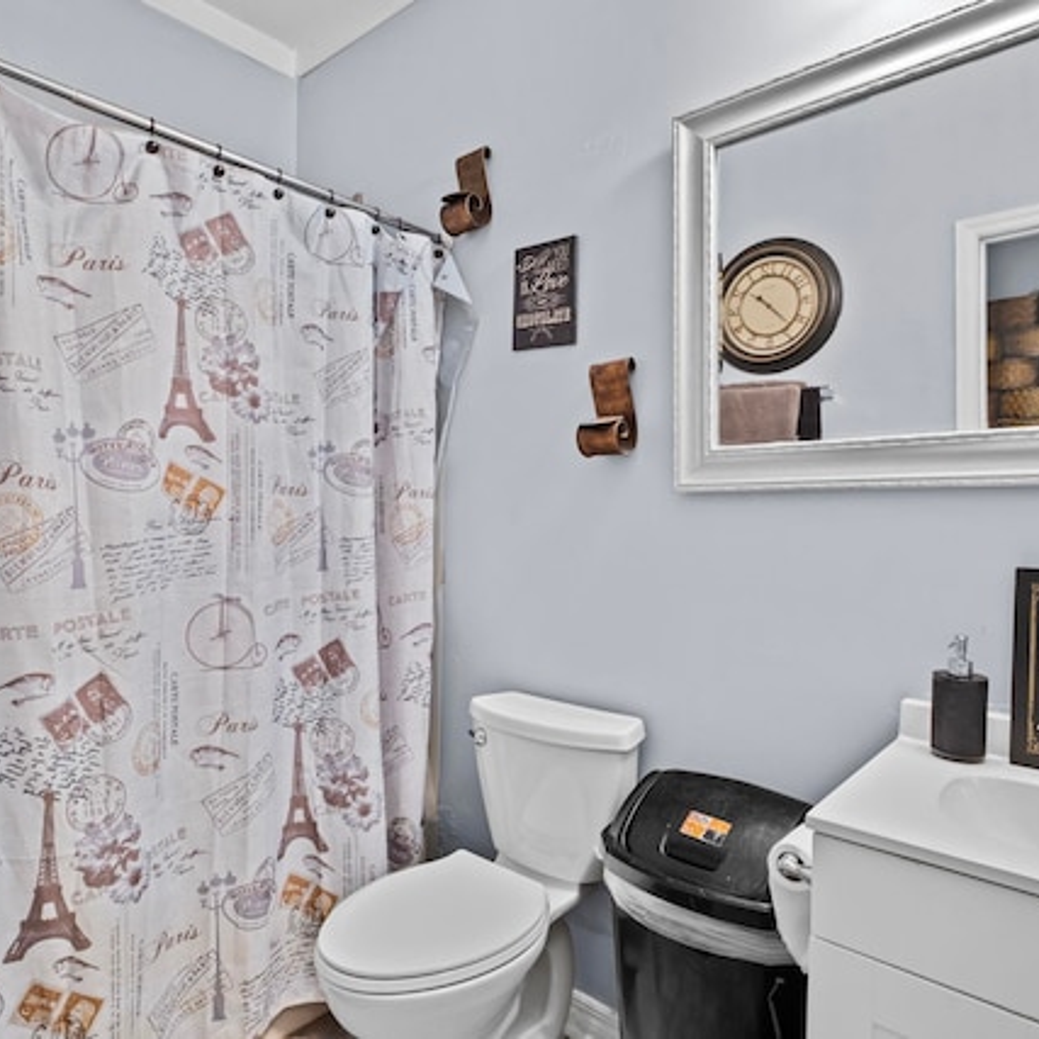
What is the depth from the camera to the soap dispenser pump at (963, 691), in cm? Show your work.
Edges: (960, 634), (958, 762)
Physical span parallel to the image plane ≈ 19.7 cm
Span in pixels = sqrt((960 - 958)^2 + (762 - 634)^2) = 128 px
Focal length ≈ 770 px
Distance = focal length * physical span / span in pixels = 770 * 19.7 / 128 = 118.5 cm
